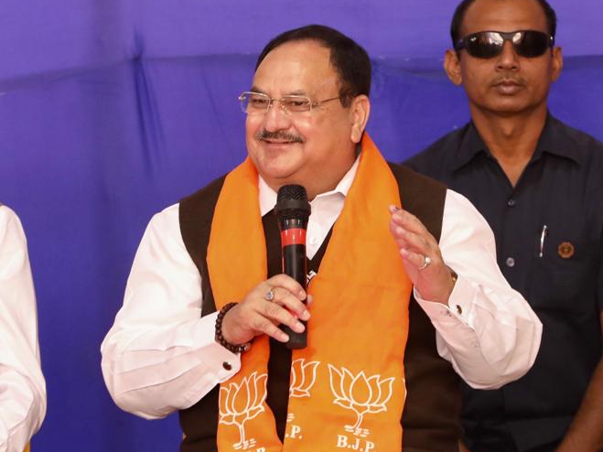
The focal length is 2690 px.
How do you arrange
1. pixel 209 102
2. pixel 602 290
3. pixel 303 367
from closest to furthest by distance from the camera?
1. pixel 303 367
2. pixel 602 290
3. pixel 209 102

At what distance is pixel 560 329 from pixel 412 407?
179 cm

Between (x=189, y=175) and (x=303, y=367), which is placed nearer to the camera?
(x=303, y=367)

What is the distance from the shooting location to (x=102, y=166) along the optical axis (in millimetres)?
10065

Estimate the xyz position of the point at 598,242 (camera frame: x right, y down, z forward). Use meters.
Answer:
(0.96, 0.05, 8.72)

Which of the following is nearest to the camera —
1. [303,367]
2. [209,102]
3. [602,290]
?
[303,367]

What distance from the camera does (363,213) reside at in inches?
289

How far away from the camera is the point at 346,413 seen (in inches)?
270

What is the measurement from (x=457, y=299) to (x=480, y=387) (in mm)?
565

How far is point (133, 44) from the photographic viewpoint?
10079 mm

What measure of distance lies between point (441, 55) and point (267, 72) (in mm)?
2854

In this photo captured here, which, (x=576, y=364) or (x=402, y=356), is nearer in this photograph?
(x=402, y=356)

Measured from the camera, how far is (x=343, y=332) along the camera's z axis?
7.02 meters

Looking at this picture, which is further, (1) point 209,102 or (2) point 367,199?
(1) point 209,102

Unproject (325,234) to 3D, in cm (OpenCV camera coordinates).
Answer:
(7, 2, 737)

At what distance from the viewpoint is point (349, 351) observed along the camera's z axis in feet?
22.9

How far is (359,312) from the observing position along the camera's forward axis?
7.06 m

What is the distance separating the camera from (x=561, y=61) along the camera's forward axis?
9412 millimetres

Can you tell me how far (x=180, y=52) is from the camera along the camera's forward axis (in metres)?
10.1

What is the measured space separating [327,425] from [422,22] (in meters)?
3.53

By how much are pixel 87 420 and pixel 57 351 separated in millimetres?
283

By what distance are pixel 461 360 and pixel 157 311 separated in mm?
860

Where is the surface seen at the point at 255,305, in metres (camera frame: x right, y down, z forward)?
(-0.11, 0.19, 6.42)
